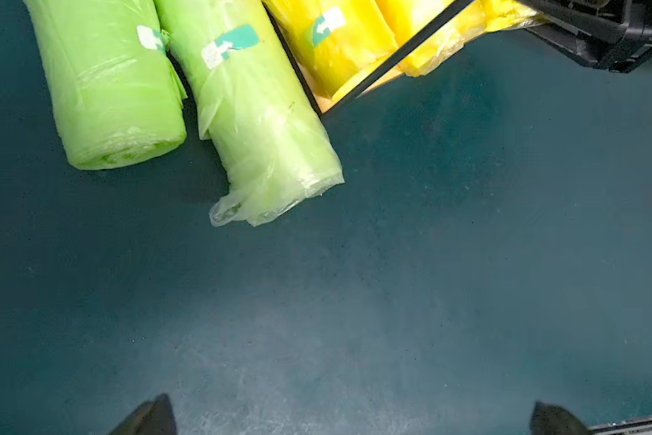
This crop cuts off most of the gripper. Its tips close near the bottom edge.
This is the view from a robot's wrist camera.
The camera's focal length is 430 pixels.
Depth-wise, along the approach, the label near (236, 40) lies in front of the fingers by 0.15 m.
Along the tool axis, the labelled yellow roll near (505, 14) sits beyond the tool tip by 0.22 m.
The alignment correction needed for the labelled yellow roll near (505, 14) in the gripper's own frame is 0.10 m to the right and 0.06 m up.
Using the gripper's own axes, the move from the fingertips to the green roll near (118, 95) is 0.10 m to the left, 0.04 m up and 0.11 m forward.
